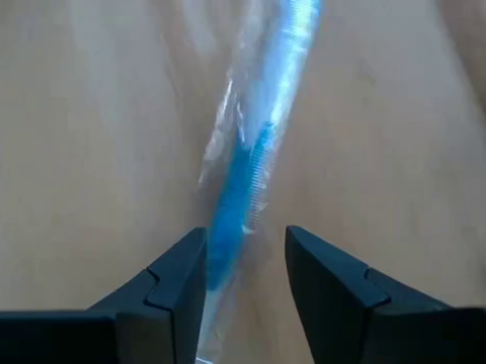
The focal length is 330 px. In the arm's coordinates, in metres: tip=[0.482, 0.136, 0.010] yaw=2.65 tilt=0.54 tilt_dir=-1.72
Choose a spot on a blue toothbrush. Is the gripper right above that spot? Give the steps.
Blue toothbrush: at (244, 192)
Going straight down, the gripper lands at: (254, 236)
Gap right in the image ~ -0.003 m
Gap up in the image ~ 0.016 m
Image right, in the arm's axes = (cos(yaw), sin(yaw)) = (cos(2.65), sin(2.65)) = (-0.882, 0.472)
Image up, in the arm's axes = (-sin(yaw), cos(yaw)) = (-0.472, -0.882)
Move = gap right * image right + gap up * image up = -0.003 * (-0.882, 0.472) + 0.016 * (-0.472, -0.882) = (-0.005, -0.016) m
Target = tip + move = (0.482, 0.136) + (-0.005, -0.016) = (0.477, 0.120) m
Distance to move = sqrt((-0.005)**2 + (-0.016)**2) = 0.017 m
Lined up (within 0.02 m)? 0.017 < 0.02, so yes
